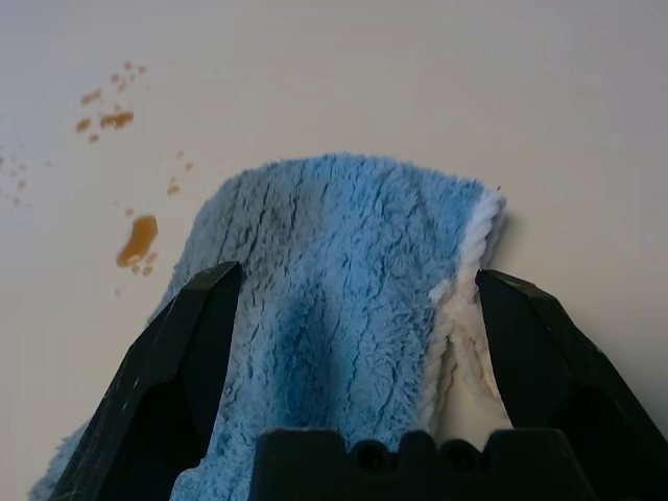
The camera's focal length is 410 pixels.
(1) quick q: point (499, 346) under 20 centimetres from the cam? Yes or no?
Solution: Yes.
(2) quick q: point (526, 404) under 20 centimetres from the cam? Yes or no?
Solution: Yes.
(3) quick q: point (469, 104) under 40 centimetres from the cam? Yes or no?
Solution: Yes.
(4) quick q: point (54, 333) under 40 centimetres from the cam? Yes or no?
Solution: Yes.
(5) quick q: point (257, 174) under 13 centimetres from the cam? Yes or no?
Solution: No.
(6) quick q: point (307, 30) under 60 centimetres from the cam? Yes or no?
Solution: Yes.
